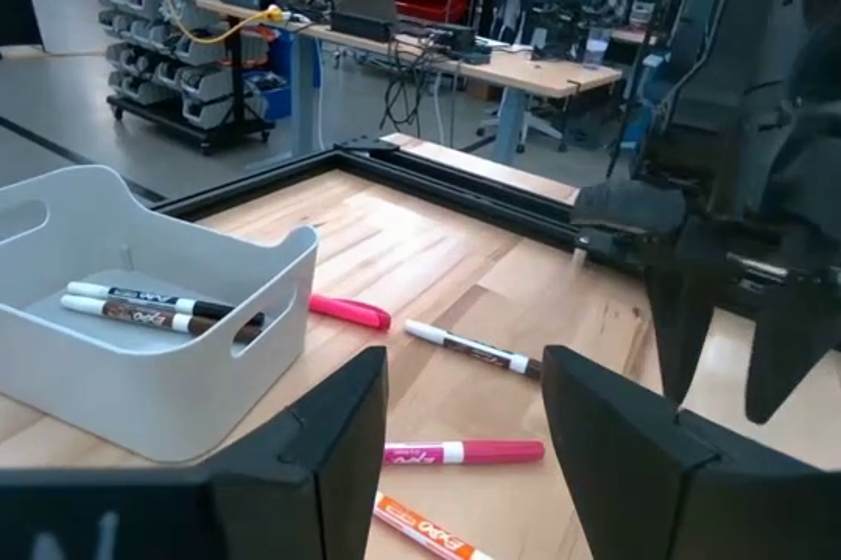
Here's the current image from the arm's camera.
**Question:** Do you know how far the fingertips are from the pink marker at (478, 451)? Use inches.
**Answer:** 7.0 inches

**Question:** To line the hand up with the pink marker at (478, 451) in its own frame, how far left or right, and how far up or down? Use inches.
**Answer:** 0.8 inches to the right and 4.8 inches down

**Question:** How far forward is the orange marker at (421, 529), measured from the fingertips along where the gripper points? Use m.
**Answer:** 0.086 meters

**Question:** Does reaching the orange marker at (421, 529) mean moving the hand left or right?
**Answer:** left

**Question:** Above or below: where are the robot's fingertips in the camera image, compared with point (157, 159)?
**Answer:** below

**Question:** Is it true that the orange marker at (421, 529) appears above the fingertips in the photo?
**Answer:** no

